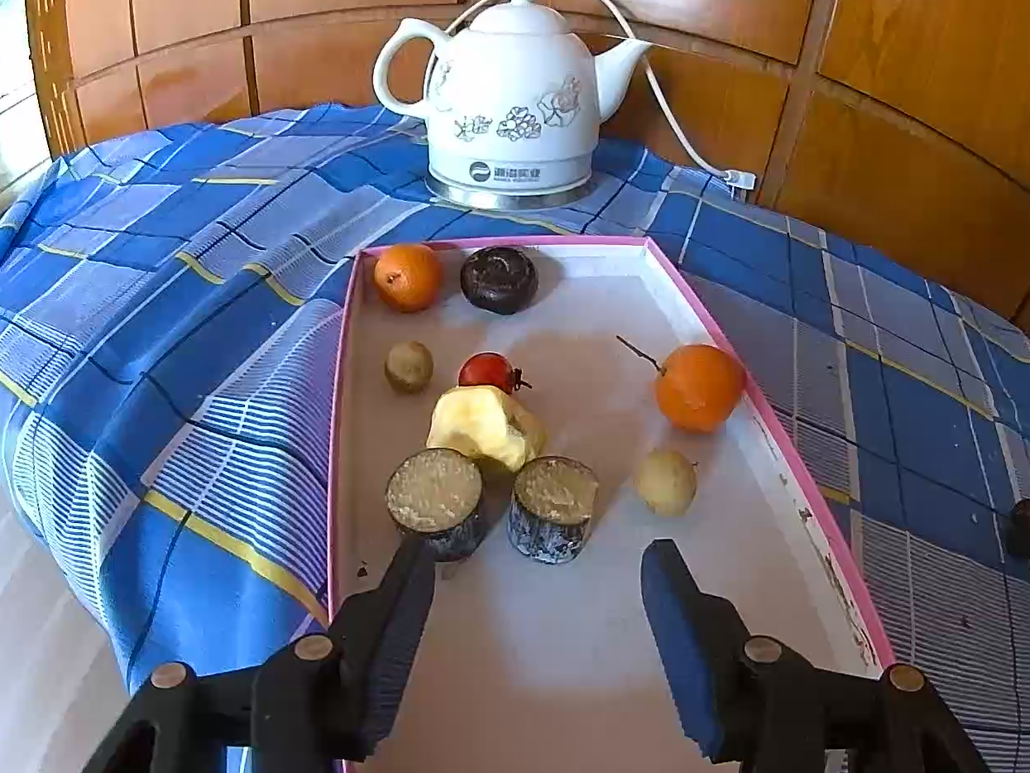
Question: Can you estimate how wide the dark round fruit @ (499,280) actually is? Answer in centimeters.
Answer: about 4.5 cm

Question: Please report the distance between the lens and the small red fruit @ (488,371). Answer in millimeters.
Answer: about 228 mm

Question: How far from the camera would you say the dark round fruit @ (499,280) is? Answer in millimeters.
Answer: about 279 mm

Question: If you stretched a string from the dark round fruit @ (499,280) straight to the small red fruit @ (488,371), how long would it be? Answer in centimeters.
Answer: about 7.6 cm

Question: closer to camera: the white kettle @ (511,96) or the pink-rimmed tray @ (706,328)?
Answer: the pink-rimmed tray

